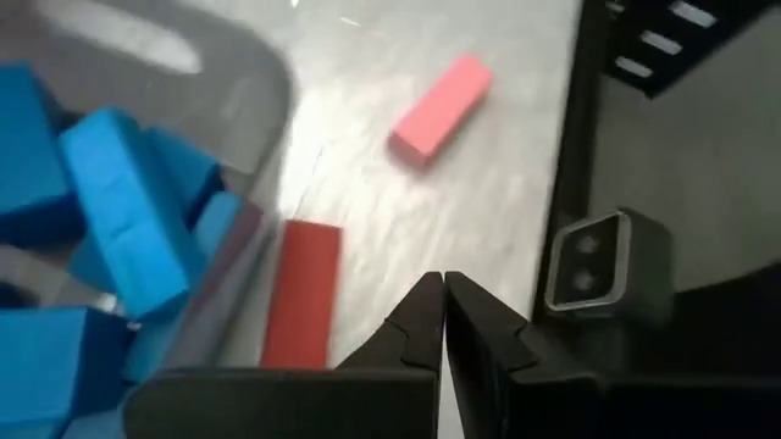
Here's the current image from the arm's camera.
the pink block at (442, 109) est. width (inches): 1.0
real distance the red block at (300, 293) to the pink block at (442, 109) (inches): 4.7
